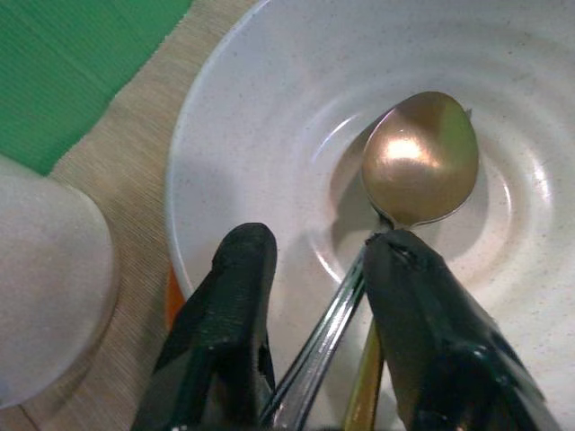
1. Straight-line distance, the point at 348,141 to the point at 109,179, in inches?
5.8 in.
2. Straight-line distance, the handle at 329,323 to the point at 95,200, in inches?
6.8 in.
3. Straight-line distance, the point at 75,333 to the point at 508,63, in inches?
8.1 in.
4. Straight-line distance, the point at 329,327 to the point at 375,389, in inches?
0.8 in.
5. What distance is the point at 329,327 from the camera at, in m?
0.100 m.
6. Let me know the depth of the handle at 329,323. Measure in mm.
102 mm.
